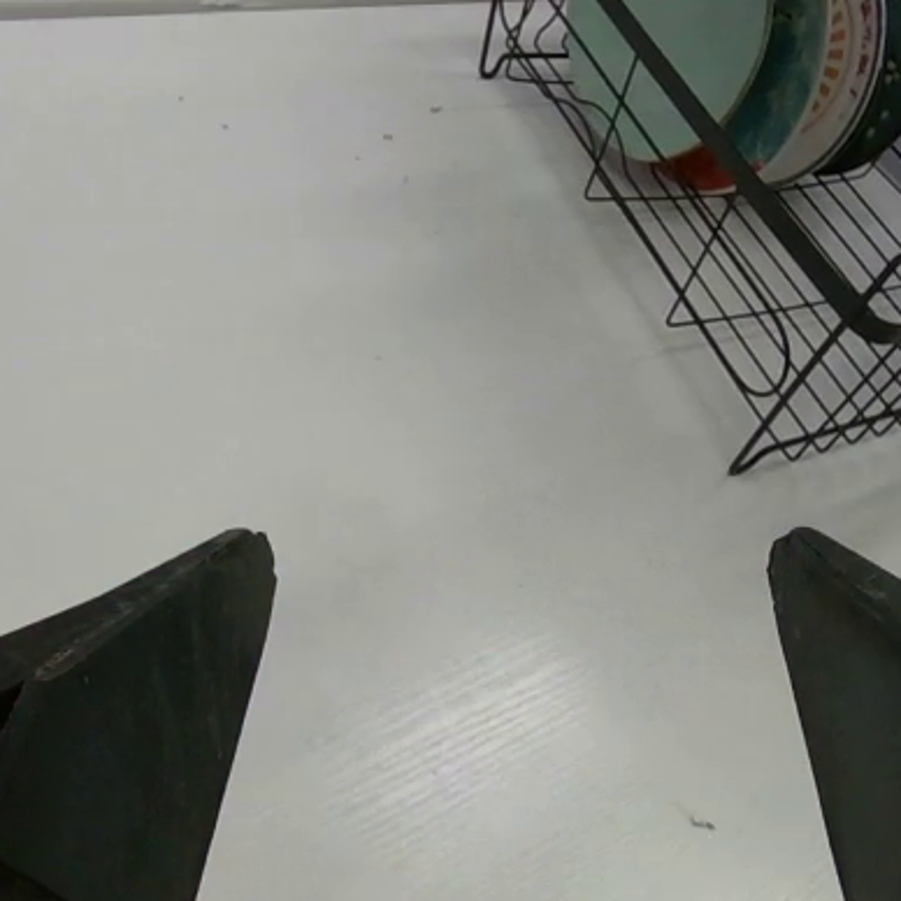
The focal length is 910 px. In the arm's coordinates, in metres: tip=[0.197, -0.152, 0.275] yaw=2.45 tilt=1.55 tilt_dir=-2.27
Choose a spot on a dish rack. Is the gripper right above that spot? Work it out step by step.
Dish rack: pixel (825, 291)
Going straight down, the gripper lands at: (332, 884)
Gap right in the picture ≈ 0.184 m
Gap up in the picture ≈ 0.246 m
Picture right, in the arm's axes = (cos(yaw), sin(yaw)) = (cos(2.45), sin(2.45)) = (-0.770, 0.638)
Picture up, in the arm's axes = (-sin(yaw), cos(yaw)) = (-0.638, -0.770)
Move = gap right × picture right + gap up × picture up = 0.184 × (-0.770, 0.638) + 0.246 × (-0.638, -0.770) = (-0.299, -0.072) m
Target = tip + move = (0.197, -0.152) + (-0.299, -0.072) = (-0.102, -0.224) m
Length of the move = √((-0.299)² + (-0.072)²) = 0.308 m
Lined up (within 0.02 m)? 0.308 ≥ 0.02, so no
